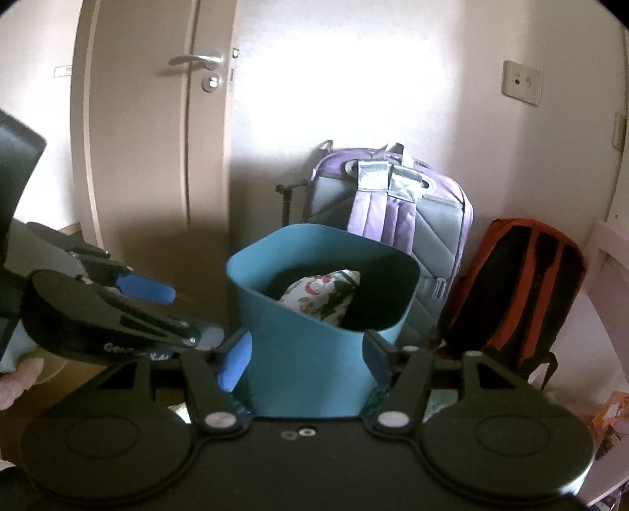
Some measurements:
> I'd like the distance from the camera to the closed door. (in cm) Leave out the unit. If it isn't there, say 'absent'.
74.2
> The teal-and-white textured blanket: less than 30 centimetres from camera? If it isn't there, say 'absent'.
absent
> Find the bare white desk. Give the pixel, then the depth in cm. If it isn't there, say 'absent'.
absent
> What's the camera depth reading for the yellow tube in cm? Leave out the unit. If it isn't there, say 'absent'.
absent
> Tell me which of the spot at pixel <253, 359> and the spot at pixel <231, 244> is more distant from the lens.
spot at pixel <231, 244>
